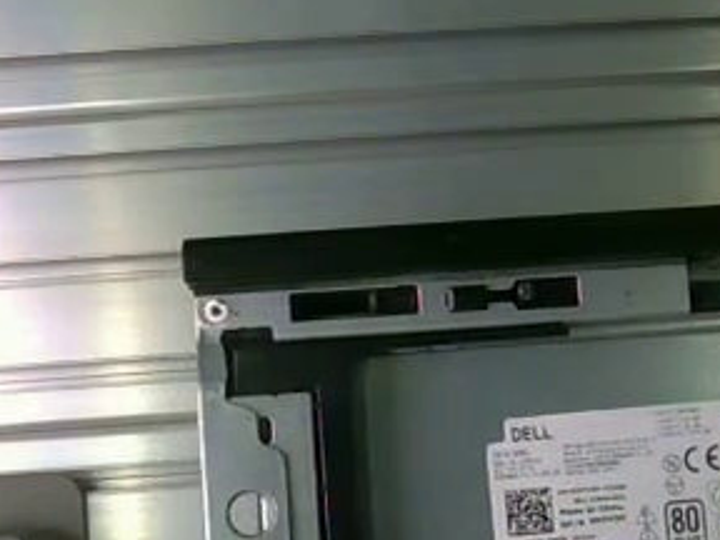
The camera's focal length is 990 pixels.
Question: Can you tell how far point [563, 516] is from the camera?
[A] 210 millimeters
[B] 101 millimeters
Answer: A

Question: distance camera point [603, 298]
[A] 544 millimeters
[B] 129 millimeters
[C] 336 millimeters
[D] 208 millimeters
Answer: D

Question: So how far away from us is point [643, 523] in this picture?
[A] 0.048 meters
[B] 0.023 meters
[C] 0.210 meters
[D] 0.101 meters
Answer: C

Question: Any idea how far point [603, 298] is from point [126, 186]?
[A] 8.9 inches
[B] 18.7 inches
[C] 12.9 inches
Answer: A

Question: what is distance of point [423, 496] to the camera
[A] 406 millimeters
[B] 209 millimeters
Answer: B

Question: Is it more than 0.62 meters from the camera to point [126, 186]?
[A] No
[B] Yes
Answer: A

